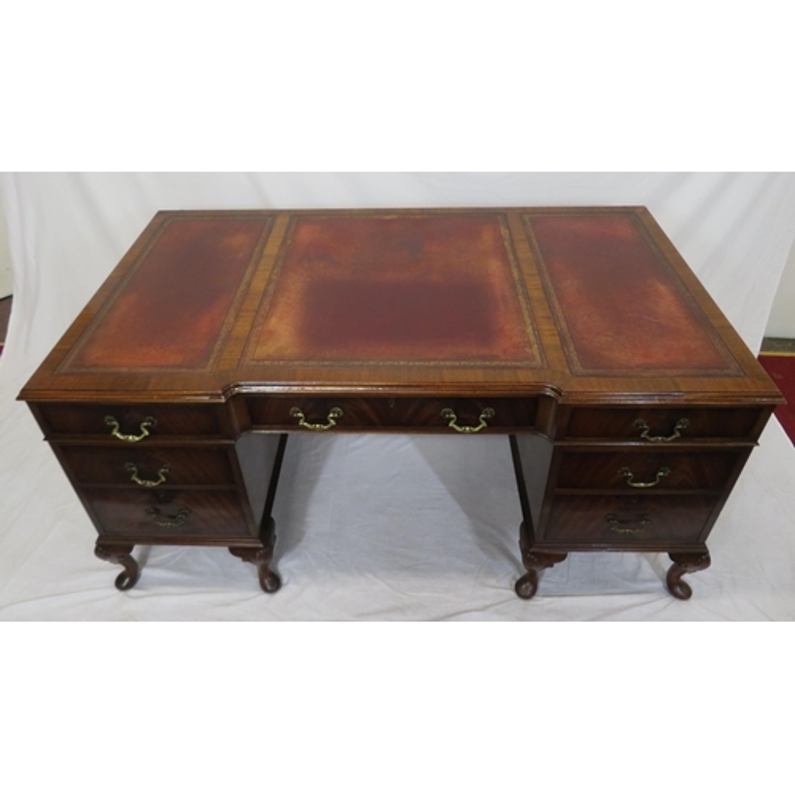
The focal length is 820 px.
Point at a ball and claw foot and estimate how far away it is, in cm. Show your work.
Pixel: (533, 565)
Edges: (523, 523), (528, 598)
Span in the image = √((528 - 523)² + (598 - 523)²) = 75 px
True span ≈ 17.8 cm
Distance from the camera = focal length × true span / span in the image = 820 × 17.8 / 75 = 194.6 cm
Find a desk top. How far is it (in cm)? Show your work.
Pixel: (403, 309)
Edges: (85, 309), (721, 315)
Span in the image = √((721 - 85)² + (315 - 309)²) = 636 px
True span ≈ 140.0 cm
Distance from the camera = focal length × true span / span in the image = 820 × 140.0 / 636 = 180.5 cm
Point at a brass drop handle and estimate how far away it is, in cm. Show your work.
Pixel: (662, 438)
Edges: (638, 430), (689, 426)
Span in the image = √((689 - 638)² + (430 - 426)²) = 51 px
True span ≈ 10.2 cm
Distance from the camera = focal length × true span / span in the image = 820 × 10.2 / 51 = 164.0 cm
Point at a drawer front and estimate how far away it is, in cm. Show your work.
Pixel: (396, 412)
Edges: (250, 412), (536, 412)
Span in the image = 536 - 250 = 286 px
True span ≈ 59.2 cm
Distance from the camera = focal length × true span / span in the image = 820 × 59.2 / 286 = 169.7 cm
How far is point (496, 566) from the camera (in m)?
2.124
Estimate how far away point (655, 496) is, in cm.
179.6
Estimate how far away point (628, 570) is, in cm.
211.0
